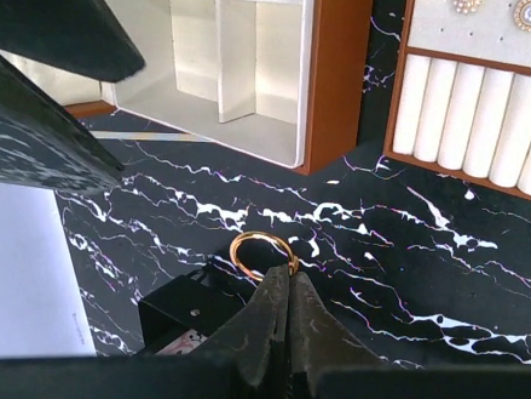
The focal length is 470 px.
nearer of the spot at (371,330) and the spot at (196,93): The spot at (371,330)
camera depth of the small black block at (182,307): 16.7 inches
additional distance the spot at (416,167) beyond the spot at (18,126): 7.5 inches
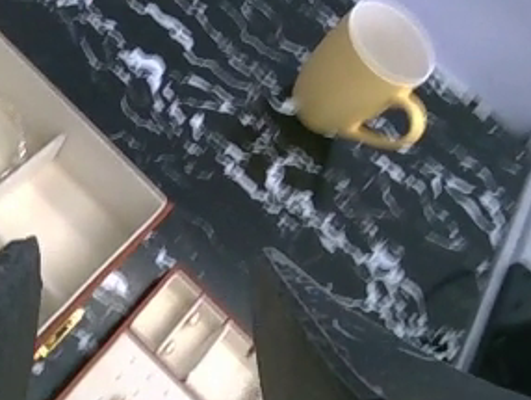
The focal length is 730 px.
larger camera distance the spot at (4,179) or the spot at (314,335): The spot at (4,179)
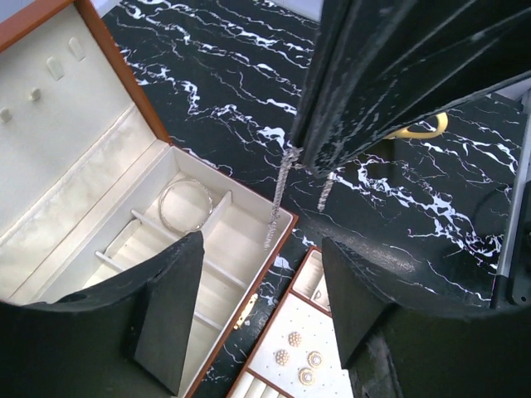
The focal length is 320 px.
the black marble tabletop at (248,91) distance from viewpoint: 19.6 inches
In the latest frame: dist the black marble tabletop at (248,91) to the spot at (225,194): 7.9 inches
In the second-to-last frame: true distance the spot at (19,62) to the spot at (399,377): 16.5 inches
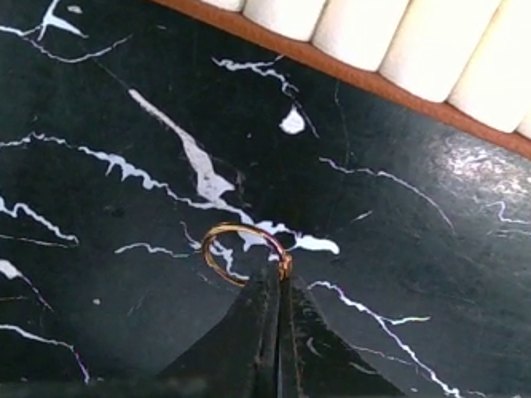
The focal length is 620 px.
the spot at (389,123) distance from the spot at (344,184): 0.7 inches
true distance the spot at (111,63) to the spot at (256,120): 1.4 inches
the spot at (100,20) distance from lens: 5.7 inches
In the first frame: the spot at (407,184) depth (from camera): 11.7 inches
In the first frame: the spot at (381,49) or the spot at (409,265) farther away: The spot at (409,265)
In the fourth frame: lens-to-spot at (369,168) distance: 5.9 inches
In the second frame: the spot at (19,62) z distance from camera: 17.7 inches
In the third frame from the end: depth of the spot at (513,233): 28.8 inches
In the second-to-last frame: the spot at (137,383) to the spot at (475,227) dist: 19.0 inches
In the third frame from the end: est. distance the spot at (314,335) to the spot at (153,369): 15.0 inches
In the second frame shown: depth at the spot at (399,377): 3.3 inches
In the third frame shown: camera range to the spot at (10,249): 11.0 inches
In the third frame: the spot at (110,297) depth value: 2.9 inches
